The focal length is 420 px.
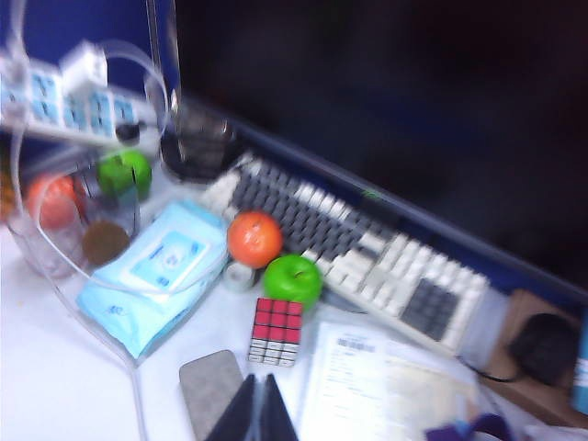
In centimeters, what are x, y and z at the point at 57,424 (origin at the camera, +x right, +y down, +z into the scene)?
(-25.7, 21.9, 44.4)

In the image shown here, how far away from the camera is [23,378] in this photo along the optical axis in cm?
47.1

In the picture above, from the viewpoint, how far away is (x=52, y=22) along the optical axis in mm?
630

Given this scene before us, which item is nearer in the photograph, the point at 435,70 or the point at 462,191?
the point at 435,70

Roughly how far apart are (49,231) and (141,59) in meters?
0.395

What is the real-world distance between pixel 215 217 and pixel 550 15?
474 mm

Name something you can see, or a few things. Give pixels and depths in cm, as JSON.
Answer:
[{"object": "case", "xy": [210, 390], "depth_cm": 46.0}]

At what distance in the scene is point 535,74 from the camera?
1.127 ft

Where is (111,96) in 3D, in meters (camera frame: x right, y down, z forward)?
(-0.308, -0.202, 0.688)

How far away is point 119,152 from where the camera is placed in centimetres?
65.7

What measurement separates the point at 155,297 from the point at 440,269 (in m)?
0.393

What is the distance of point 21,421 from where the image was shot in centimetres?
44.1

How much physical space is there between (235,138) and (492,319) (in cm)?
49.2

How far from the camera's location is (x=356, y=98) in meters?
0.442

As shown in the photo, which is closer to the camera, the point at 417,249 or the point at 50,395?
the point at 50,395

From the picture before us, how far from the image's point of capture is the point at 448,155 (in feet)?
1.404

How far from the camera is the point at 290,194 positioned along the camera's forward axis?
67.6cm

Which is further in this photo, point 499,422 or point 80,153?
point 80,153
